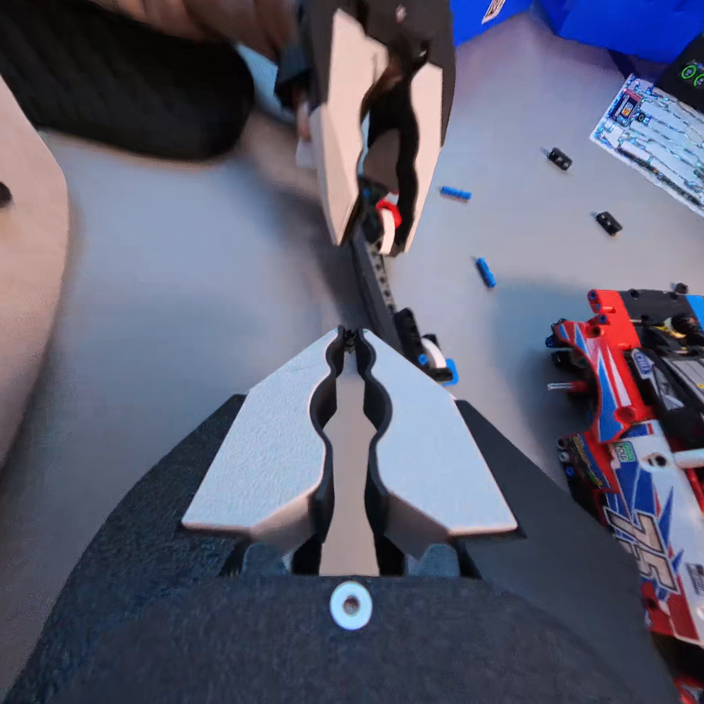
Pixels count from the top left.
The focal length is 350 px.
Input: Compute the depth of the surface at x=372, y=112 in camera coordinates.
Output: Roughly 233 millimeters.
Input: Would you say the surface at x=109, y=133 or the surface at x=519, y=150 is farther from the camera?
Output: The surface at x=519, y=150.
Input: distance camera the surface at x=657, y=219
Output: Roughly 337 millimeters.
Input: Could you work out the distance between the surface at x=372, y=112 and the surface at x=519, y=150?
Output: Roughly 176 millimeters.
